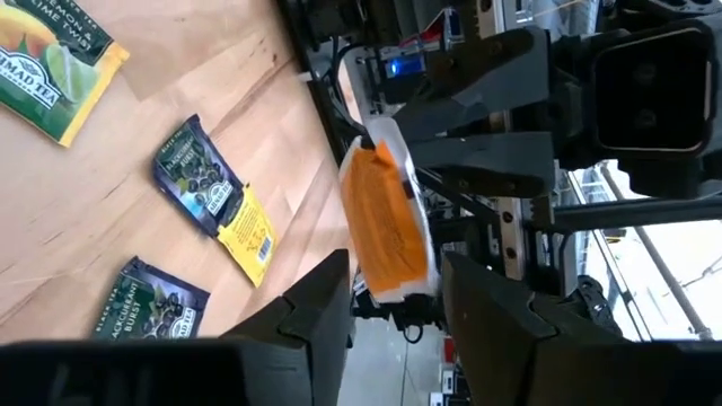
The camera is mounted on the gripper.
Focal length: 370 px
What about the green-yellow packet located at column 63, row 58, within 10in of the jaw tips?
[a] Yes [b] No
[a] Yes
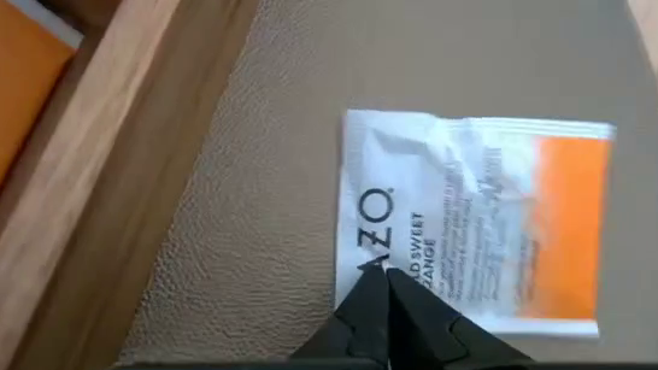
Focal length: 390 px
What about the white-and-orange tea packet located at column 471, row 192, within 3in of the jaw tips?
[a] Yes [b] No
[a] Yes
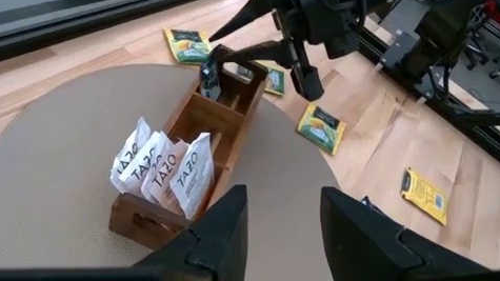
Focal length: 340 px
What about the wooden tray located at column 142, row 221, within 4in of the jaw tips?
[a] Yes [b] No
[b] No
